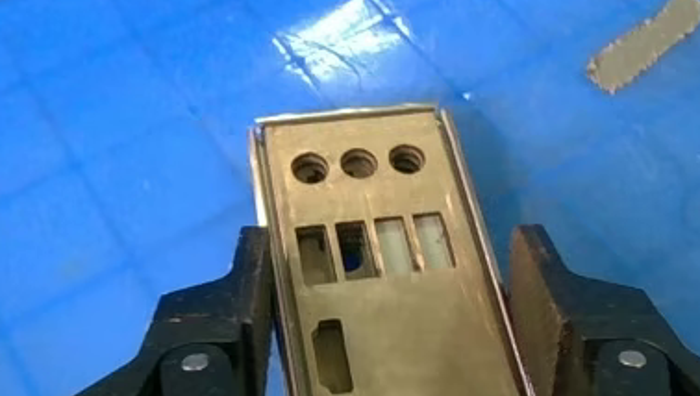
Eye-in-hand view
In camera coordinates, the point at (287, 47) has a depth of 21.4 cm.
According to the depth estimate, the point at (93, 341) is 16.7 cm from the camera.
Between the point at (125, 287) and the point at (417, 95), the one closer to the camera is the point at (125, 287).
